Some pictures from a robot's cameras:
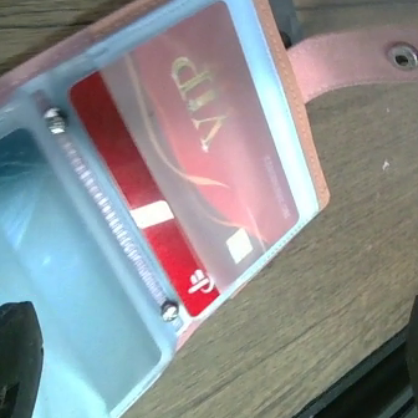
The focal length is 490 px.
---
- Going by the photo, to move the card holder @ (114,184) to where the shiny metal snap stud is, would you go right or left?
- Right.
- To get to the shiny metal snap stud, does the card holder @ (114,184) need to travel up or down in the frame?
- Up.
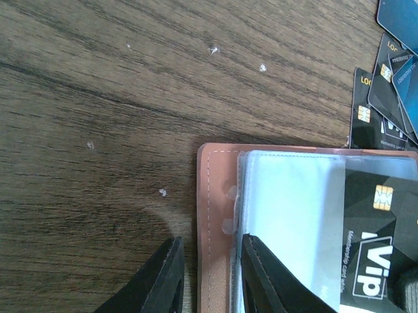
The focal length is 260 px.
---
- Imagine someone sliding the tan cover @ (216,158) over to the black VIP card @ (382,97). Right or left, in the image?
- Right.
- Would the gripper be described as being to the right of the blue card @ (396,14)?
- No.
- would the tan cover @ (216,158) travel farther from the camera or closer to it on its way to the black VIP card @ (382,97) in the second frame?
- Farther.
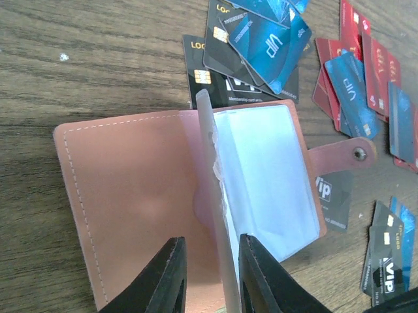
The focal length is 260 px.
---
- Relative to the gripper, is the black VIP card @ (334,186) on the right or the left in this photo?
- Right.
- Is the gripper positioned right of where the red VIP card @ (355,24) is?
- No.
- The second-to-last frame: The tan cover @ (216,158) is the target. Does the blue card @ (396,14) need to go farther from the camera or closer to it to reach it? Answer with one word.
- Closer.
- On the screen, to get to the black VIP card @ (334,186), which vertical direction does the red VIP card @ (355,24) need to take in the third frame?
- Down.
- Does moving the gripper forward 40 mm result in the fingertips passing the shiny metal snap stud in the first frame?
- No.
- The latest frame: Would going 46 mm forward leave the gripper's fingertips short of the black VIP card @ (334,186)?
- Yes.
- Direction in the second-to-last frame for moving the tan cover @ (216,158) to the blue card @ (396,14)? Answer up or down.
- Up.
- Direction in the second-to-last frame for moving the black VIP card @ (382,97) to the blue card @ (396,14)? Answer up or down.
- Up.
